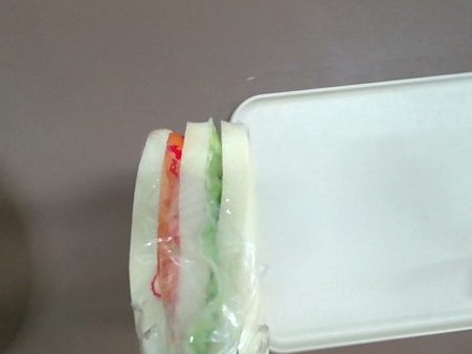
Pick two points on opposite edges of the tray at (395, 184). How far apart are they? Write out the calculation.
Real size ~ 27.2 cm
Edge pixels: (408, 80), (435, 332)
Apparent size = sqrt((435 - 408)**2 + (332 - 80)**2) = 253 px
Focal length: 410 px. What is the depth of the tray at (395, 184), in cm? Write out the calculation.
Distance from the camera = focal length * real size / apparent size = 410 * 27.2 / 253 = 44.1 cm
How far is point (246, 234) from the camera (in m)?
0.13
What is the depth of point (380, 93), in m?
0.39
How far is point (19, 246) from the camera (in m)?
0.41
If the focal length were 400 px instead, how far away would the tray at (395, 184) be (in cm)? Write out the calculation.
Distance from the camera = focal length * real size / apparent size = 400 * 27.2 / 253 = 43.0 cm
